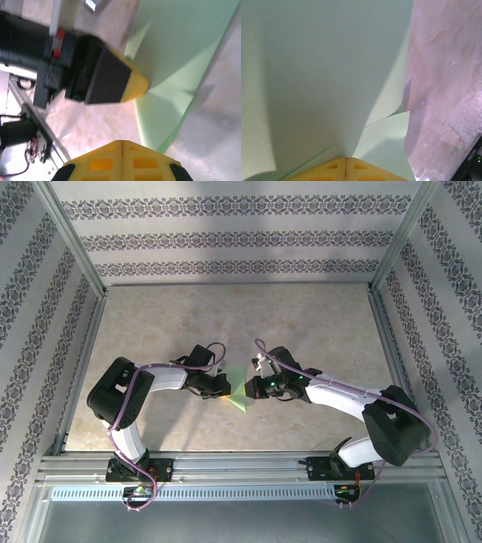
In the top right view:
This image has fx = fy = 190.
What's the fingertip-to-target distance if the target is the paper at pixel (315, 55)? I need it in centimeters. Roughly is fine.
6 cm.

